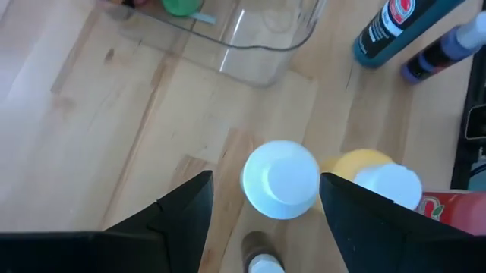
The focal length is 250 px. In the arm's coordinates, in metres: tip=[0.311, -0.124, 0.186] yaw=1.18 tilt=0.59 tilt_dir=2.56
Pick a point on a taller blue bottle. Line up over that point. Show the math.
Taller blue bottle: at (405, 17)
Spot straight below the gripper: (236, 190)
Offset right in the picture: about 0.150 m
Offset up in the picture: about 0.154 m
Picture right, in the arm's axes = (cos(yaw), sin(yaw)) = (cos(1.18), sin(1.18)) = (0.381, 0.925)
Picture up, in the arm's axes = (-sin(yaw), cos(yaw)) = (-0.925, 0.381)
Move = offset right * picture right + offset up * picture up = 0.150 * (0.381, 0.925) + 0.154 * (-0.925, 0.381) = (-0.085, 0.197) m
Target = tip + move = (0.311, -0.124) + (-0.085, 0.197) = (0.226, 0.073) m
Distance to move = sqrt((-0.085)^2 + 0.197^2) = 0.215 m
Lined up before moving (within 0.02 m)? 0.215 >= 0.02, so no
